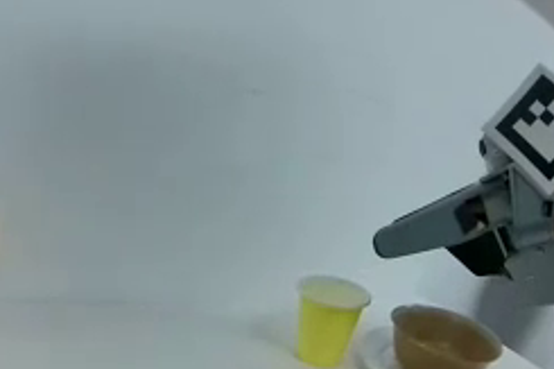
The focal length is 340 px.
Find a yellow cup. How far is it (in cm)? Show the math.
Location: (329, 322)
Opposite edges: (299, 309), (353, 333)
Span in pixels = sqrt((353 - 299)**2 + (333 - 309)**2) = 59 px
Actual span ~ 5.7 cm
Distance from the camera = focal length * actual span / span in pixels = 340 * 5.7 / 59 = 32.8 cm
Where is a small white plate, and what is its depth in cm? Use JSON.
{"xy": [376, 367], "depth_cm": 31.1}
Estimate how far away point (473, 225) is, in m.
0.217
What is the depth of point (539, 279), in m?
0.201
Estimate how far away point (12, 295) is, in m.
0.363
